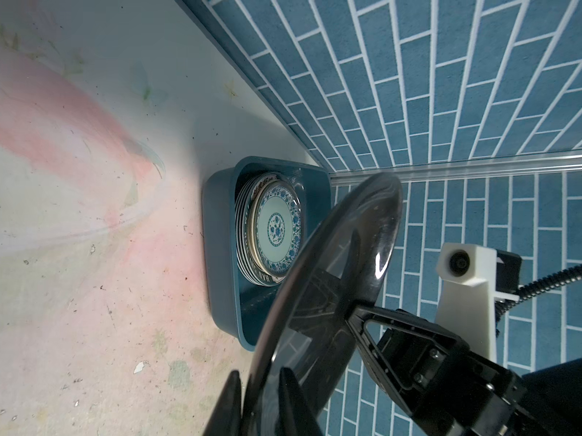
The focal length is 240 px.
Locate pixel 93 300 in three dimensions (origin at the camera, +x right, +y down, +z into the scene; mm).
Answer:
(-188, 73, 205)

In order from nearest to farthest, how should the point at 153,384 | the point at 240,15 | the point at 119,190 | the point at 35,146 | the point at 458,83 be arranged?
the point at 35,146 → the point at 119,190 → the point at 153,384 → the point at 240,15 → the point at 458,83

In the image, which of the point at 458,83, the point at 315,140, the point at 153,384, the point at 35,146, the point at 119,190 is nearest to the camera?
the point at 35,146

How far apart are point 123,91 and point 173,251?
0.167 meters

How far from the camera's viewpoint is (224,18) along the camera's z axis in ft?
1.136

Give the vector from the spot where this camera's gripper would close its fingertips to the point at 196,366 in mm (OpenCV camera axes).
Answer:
(-120, 138, 227)

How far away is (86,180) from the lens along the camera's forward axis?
0.668ft

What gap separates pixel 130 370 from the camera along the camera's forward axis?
23.4 centimetres

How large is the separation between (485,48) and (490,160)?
1.203ft

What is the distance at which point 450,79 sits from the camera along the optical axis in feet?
1.417

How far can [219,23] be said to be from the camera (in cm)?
35.3

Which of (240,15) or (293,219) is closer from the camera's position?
(240,15)

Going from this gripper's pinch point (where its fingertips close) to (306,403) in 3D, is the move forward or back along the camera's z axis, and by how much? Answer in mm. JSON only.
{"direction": "back", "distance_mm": 17}

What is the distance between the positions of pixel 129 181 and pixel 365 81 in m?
0.391

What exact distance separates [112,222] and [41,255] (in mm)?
60

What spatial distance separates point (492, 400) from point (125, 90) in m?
0.381

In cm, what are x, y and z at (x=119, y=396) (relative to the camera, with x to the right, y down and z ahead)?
(-18.1, 17.6, 22.3)

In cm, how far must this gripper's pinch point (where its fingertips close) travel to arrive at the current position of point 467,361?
17.4

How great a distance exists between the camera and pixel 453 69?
1.355ft

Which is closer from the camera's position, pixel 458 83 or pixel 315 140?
pixel 458 83

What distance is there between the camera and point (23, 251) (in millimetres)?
164

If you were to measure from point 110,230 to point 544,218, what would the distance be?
32.60 inches

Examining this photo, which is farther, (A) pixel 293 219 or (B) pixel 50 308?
(A) pixel 293 219

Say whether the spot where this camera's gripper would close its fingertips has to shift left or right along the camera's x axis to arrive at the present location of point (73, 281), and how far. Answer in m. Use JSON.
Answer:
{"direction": "left", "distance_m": 0.182}

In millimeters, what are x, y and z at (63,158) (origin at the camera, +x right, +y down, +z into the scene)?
(-195, -48, 189)

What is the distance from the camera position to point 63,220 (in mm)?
187

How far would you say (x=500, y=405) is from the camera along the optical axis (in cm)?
16.7
